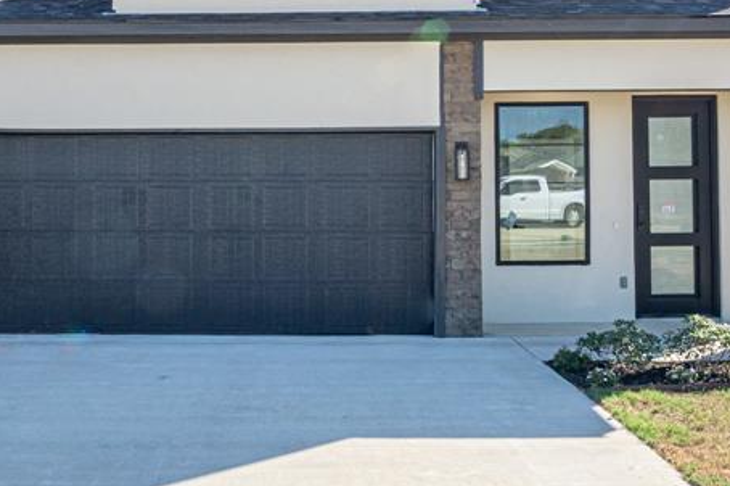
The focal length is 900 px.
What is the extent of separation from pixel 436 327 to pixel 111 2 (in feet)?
16.8

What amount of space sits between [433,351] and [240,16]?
395 cm

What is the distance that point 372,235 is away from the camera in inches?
382

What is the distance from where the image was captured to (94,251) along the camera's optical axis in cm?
959

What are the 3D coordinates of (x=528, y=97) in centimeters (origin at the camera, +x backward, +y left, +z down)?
(-1030, -185, -168)

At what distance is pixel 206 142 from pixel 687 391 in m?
5.21

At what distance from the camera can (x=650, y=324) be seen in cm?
1033

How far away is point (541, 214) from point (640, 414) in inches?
154

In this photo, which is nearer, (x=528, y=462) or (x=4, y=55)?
(x=528, y=462)

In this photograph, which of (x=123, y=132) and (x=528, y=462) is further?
(x=123, y=132)

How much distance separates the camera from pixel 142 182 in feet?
31.3

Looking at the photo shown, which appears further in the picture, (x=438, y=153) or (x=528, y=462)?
(x=438, y=153)

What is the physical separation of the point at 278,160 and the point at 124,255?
1.94m

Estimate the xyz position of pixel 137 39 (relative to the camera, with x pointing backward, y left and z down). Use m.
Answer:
(-9.21, 2.41, -2.15)

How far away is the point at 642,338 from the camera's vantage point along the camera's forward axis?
27.5ft

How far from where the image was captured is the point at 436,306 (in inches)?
381

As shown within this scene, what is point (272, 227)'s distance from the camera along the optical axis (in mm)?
9657

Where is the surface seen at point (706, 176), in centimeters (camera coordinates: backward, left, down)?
(-1059, -389, -80)

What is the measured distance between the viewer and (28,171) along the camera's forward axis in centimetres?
951

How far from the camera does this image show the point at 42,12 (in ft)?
31.1

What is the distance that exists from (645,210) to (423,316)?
2.92m
